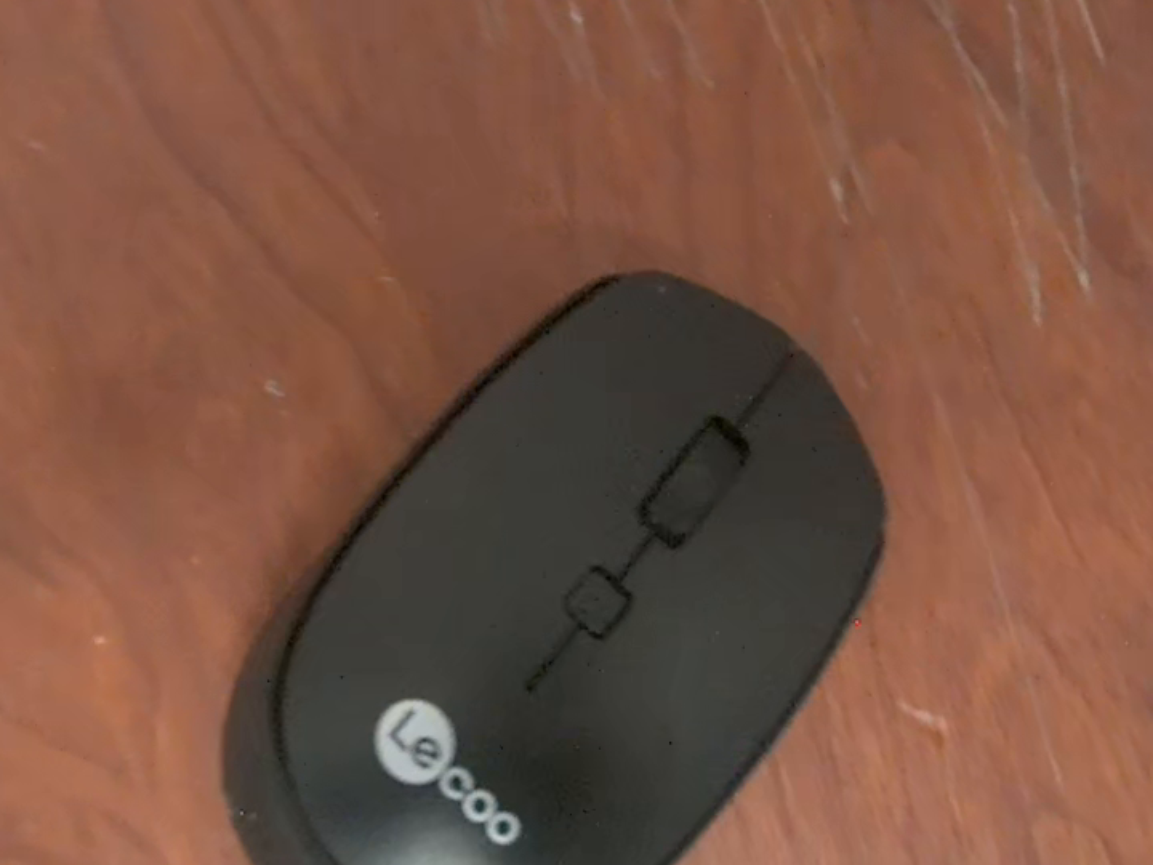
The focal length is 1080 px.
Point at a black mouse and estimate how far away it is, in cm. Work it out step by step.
Position in the image: (551, 646)
Edge pixels: (382, 489), (731, 792)
Span in the image = √((731 − 382)² + (792 − 489)²) = 462 px
True span ≈ 5.8 cm
Distance = focal length × true span ÷ span in the image = 1080 × 5.8 ÷ 462 = 13.6 cm
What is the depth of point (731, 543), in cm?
14.0
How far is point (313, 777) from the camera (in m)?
0.136
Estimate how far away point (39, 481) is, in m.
0.166
